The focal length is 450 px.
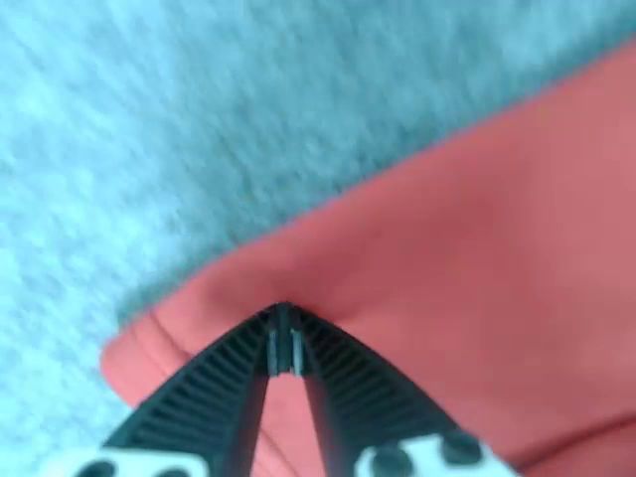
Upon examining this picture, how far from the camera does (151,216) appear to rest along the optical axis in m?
0.120

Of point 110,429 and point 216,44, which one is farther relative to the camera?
point 110,429

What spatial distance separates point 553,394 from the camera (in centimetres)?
13.1

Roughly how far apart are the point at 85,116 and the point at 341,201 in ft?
0.222

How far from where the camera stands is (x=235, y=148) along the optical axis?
0.114 metres

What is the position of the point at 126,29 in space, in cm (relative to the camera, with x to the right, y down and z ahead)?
(-4.5, -5.0, 10.7)

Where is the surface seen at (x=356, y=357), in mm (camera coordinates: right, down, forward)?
(9, 27, 104)

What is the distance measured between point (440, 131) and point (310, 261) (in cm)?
4.6

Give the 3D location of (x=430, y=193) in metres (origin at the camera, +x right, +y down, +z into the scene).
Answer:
(0.029, -0.012, 0.115)

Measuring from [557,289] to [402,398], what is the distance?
60mm

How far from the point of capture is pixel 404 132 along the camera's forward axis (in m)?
0.112

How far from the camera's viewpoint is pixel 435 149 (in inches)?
4.43

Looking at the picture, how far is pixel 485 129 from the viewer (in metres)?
0.111

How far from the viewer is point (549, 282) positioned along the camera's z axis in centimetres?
12.1

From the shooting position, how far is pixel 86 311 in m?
0.129

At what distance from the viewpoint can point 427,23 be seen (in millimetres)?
104

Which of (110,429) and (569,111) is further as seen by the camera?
(110,429)

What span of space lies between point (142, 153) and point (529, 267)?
0.106 m

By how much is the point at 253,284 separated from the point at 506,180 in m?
0.070

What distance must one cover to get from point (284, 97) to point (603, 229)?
0.089 meters

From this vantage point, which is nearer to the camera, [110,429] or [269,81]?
[269,81]
